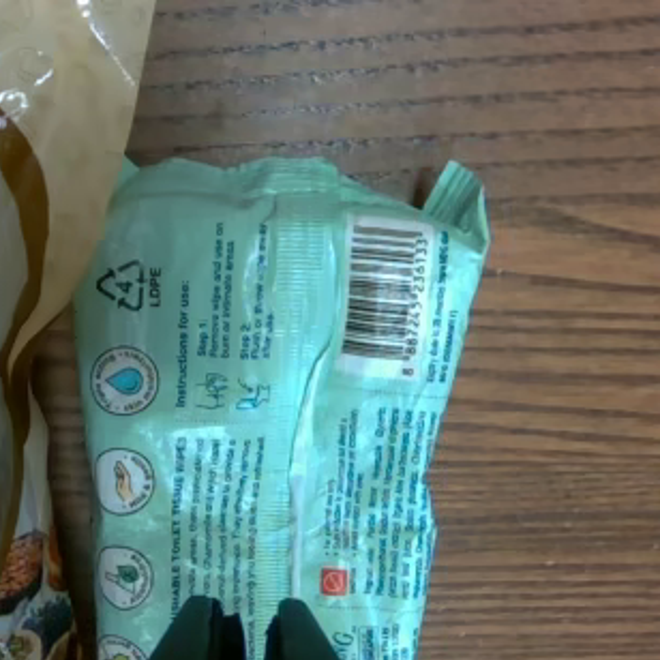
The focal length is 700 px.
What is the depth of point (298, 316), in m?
0.128
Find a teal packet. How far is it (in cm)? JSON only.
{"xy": [277, 290], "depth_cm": 12.7}
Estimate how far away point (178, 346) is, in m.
0.129
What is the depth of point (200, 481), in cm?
13.3
